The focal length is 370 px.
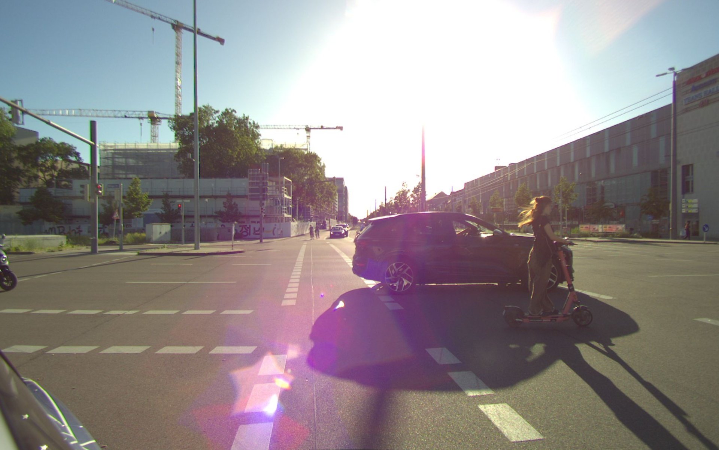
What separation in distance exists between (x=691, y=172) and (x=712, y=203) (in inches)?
203

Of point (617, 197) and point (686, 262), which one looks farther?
point (617, 197)

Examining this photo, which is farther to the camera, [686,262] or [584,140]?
[584,140]

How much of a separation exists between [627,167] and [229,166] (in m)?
66.7

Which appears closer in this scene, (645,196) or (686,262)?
(686,262)

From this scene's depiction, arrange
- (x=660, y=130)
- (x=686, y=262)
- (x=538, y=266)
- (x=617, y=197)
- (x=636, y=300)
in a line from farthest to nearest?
(x=617, y=197) > (x=660, y=130) > (x=686, y=262) > (x=636, y=300) > (x=538, y=266)

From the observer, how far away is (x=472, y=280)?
754cm

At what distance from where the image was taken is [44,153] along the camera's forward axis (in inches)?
3059

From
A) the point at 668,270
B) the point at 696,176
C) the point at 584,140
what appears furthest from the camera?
the point at 584,140

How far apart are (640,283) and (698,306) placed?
2.38 metres

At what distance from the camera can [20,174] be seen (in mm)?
74430

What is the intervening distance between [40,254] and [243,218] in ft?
125

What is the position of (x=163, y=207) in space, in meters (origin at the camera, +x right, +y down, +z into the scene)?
(-26.48, -2.13, 52.03)

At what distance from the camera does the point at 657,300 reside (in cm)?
629

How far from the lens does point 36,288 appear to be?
8.79 metres

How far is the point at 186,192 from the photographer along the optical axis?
5588 cm

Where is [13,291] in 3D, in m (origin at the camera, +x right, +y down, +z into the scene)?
(-7.71, 1.49, 8.46)

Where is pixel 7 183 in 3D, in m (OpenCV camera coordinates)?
(-66.86, -7.60, 72.03)

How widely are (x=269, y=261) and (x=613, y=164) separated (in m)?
66.5

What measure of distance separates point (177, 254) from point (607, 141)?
7016 centimetres

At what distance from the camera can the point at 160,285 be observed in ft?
30.3

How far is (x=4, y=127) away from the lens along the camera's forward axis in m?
75.3

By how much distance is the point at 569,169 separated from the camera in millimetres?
73920
